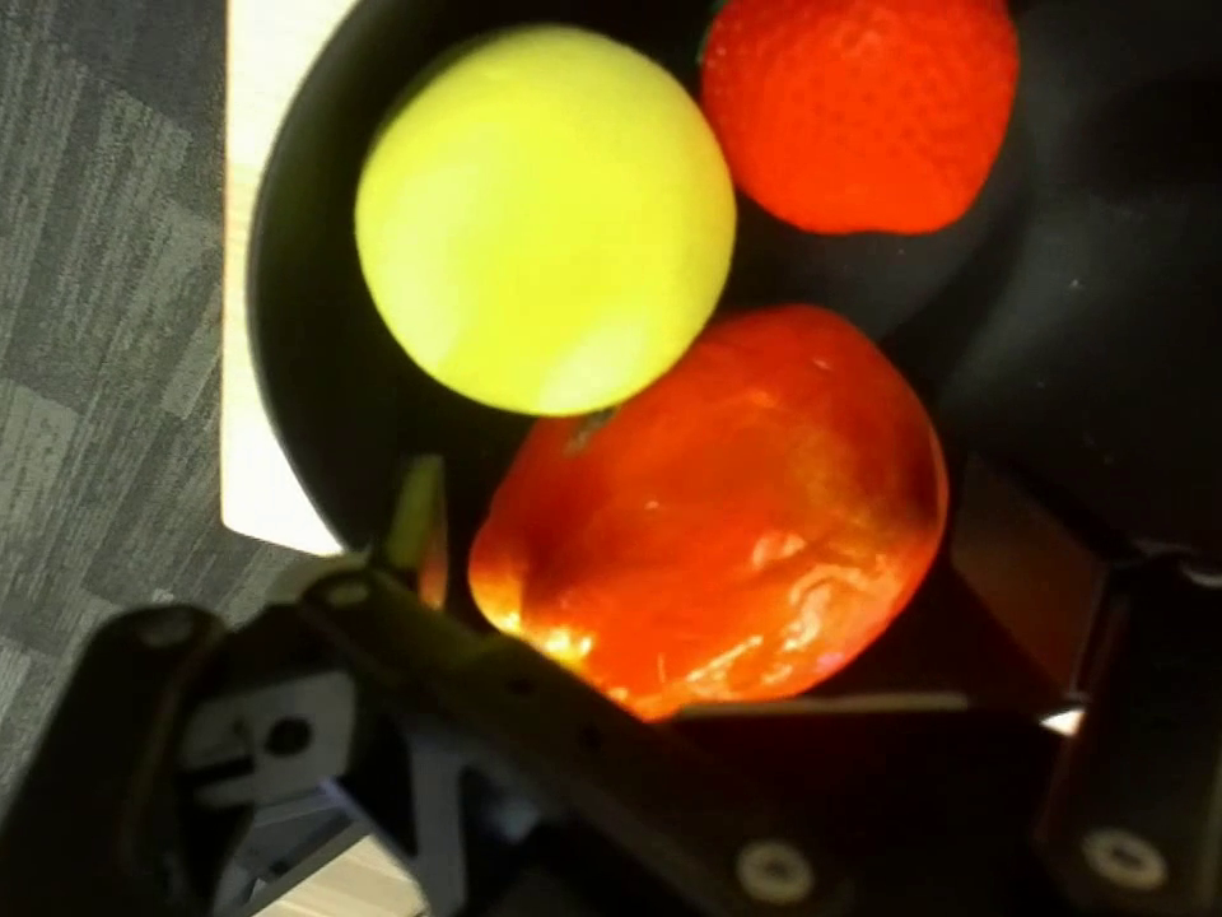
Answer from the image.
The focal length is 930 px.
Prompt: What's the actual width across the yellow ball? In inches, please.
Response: 2.2 inches.

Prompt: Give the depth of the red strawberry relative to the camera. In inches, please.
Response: 5.1 inches.

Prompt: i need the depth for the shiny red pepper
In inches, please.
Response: 5.6 inches.

